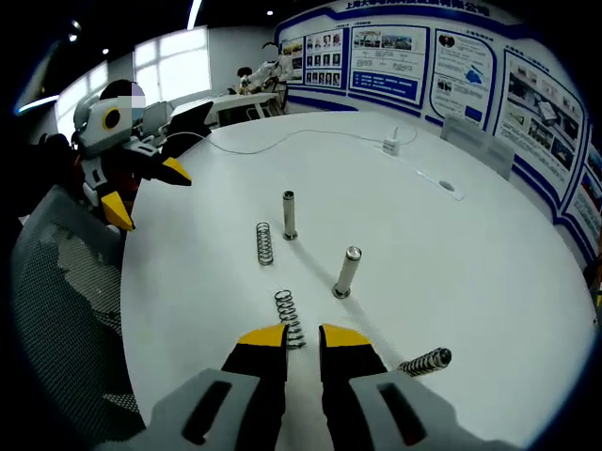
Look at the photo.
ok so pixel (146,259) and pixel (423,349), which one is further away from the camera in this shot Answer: pixel (146,259)
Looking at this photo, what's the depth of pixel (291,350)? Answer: about 13.8 cm
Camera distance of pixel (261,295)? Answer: about 17.4 cm
